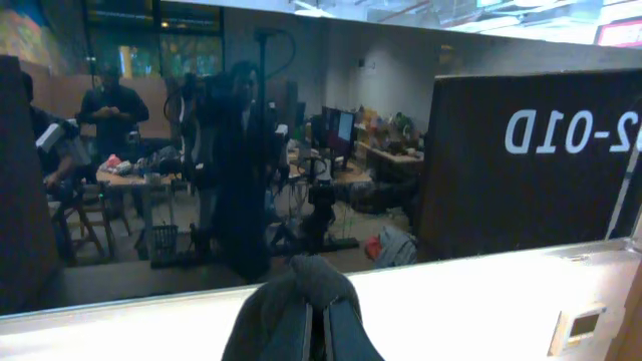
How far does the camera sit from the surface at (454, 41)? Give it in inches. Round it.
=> It's 22 inches away.
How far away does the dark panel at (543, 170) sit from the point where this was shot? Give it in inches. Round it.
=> The dark panel at (543, 170) sits about 26 inches away.
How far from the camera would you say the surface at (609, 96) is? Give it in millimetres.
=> Maybe 650 millimetres.
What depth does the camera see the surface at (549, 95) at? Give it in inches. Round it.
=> 24 inches or so.
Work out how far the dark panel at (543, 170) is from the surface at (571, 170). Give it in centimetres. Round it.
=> Looks like 8 centimetres.
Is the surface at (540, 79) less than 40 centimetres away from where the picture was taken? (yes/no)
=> no
